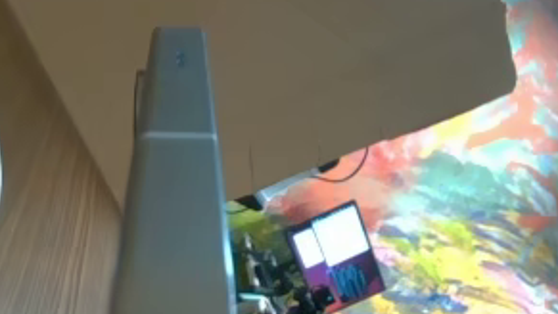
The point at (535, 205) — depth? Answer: About 3.16 metres
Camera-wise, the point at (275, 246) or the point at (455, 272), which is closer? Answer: The point at (275, 246)
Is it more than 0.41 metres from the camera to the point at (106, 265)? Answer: Yes
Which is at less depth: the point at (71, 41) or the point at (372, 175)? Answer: The point at (71, 41)
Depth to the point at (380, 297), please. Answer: About 3.12 metres
